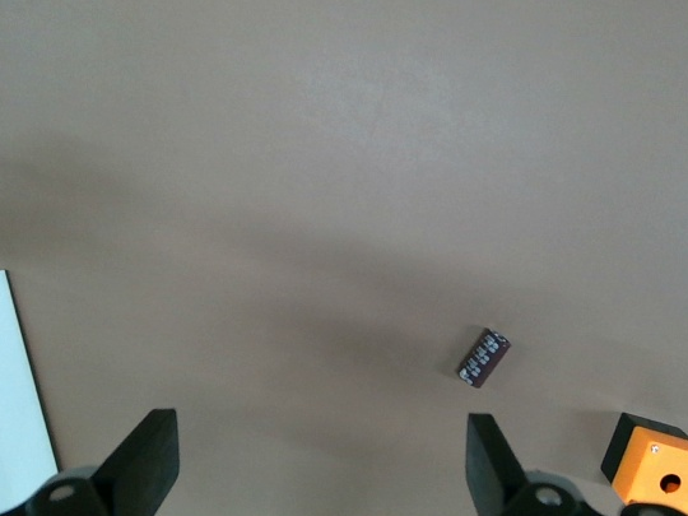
The z-distance from the camera to the spot at <484, 129> is 518 mm.
Measured from the camera, the spot at <279, 29> is 520 mm away.
The range from the camera to the spot at <414, 130> is 525 mm.
In the real scene, the spot at <484, 129> and the spot at <414, 130> are separated by 75 mm, point to point.
From the lens, the spot at <15, 484> is about 571 mm away.
